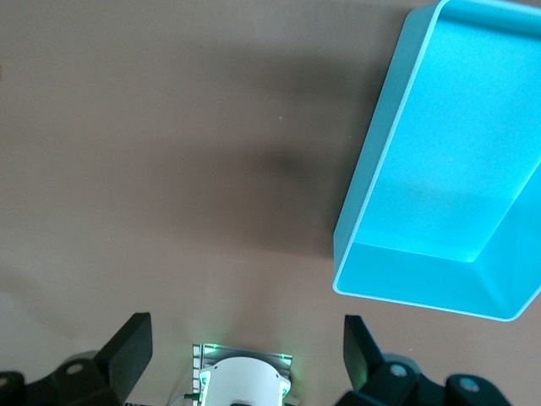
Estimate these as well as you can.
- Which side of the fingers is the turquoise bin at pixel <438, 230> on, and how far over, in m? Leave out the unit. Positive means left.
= -0.250
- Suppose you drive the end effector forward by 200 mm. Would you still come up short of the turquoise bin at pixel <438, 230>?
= Yes
